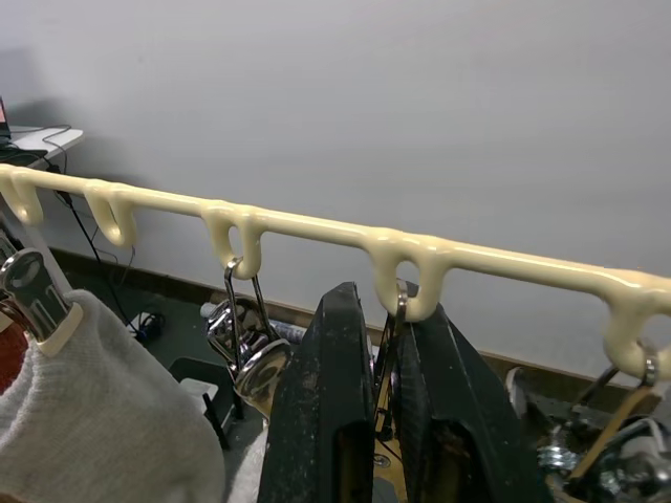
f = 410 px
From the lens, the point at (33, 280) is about 13.7 cm away.
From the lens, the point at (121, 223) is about 10.9 cm away.
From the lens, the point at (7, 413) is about 14.4 cm away.
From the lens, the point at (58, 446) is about 15.3 cm away.
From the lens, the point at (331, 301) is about 8.5 cm away.
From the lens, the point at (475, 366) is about 6.9 cm away.
